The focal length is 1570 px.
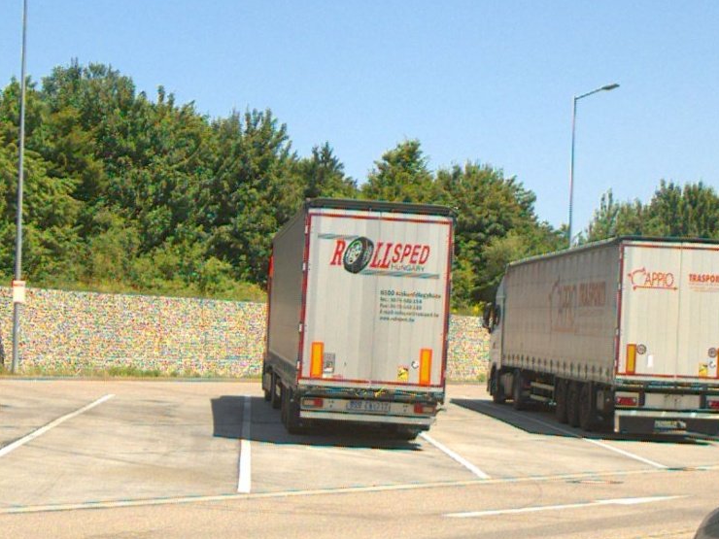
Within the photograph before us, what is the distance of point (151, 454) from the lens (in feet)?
76.5

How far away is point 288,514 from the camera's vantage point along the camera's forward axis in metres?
16.1

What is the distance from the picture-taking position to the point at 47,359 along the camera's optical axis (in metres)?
48.9

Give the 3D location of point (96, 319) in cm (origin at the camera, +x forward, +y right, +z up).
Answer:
(5083, -859, -153)

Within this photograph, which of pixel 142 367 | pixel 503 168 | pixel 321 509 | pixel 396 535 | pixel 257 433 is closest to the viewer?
pixel 396 535

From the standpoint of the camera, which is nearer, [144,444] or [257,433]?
[144,444]

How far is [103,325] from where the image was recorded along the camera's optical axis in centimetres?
5102

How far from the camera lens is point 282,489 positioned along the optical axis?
63.7ft

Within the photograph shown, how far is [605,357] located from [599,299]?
139 centimetres

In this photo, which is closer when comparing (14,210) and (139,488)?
(139,488)

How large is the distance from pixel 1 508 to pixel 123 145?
41.6m

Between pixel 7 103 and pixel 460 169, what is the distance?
26.3 m

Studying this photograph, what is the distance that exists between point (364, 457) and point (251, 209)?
3690 cm

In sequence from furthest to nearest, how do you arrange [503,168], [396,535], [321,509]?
1. [503,168]
2. [321,509]
3. [396,535]

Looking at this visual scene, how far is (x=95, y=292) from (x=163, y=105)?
34.4 feet

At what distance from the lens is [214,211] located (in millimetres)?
58981

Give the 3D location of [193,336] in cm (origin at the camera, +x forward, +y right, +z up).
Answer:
(5390, -570, -218)

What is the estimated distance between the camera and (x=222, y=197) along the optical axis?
196ft

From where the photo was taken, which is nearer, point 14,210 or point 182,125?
point 14,210

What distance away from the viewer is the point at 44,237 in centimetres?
5208

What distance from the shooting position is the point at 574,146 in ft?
231

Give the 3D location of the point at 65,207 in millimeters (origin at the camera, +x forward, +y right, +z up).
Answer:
(53031, -9965, 2029)

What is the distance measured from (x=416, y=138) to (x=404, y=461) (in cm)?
4728
